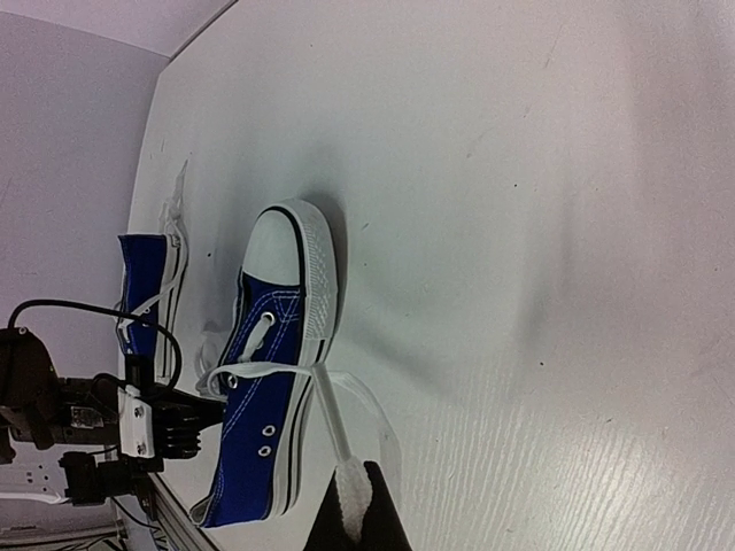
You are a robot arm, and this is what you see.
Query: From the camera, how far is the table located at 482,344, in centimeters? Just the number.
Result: 18.9
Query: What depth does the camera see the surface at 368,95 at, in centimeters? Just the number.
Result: 25.5
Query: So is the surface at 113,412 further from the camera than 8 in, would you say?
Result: Yes
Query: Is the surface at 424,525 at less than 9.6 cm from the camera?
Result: No
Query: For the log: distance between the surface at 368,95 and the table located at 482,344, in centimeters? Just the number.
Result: 18.1
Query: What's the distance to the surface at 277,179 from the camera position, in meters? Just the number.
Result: 0.320
